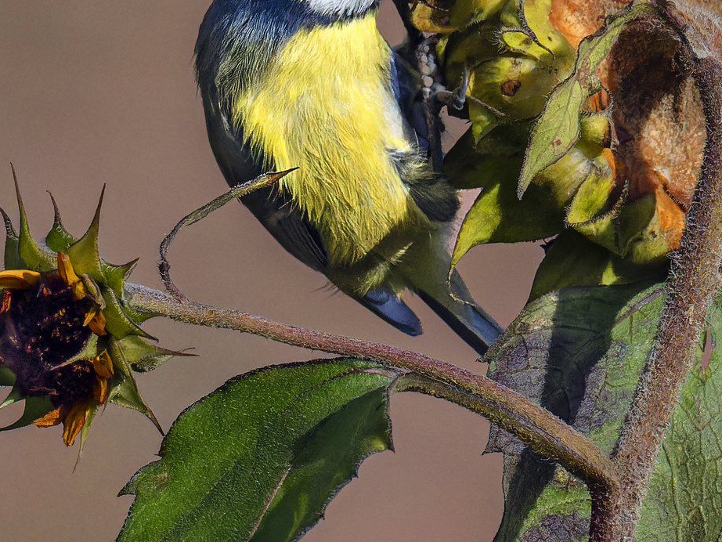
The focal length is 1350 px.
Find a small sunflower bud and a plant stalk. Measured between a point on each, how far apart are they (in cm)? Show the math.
Small sunflower bud: pixel (56, 330), depth ≈ 26.4 cm
Plant stalk: pixel (413, 380), depth ≈ 26.4 cm
Offset in the image plane ≈ 7.0 cm
Depth offset = 26.4 - 26.4 = 0.0 cm
Distance = √(offset in the image plane² + depth offset²) = √(7.0² + 0.0²) = 7.0 cm
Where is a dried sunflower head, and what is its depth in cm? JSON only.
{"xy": [633, 63], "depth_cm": 33.4}
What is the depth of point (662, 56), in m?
0.33
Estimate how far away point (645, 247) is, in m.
0.32
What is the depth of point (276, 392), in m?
0.28
